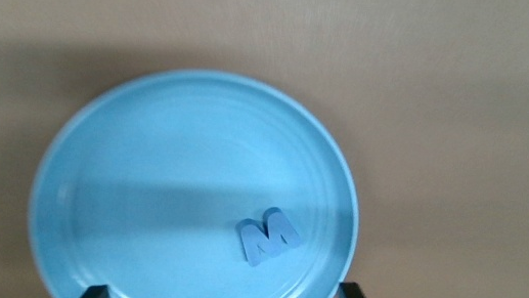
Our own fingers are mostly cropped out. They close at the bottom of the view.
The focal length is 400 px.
**Advance the TCP 100 mm along its approach direction: would it remain short of the blue plate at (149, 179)?**
no

**lateral/vertical alignment correction for the blue plate
In millimetres, please.**
Correction is 51 mm to the left and 28 mm up.

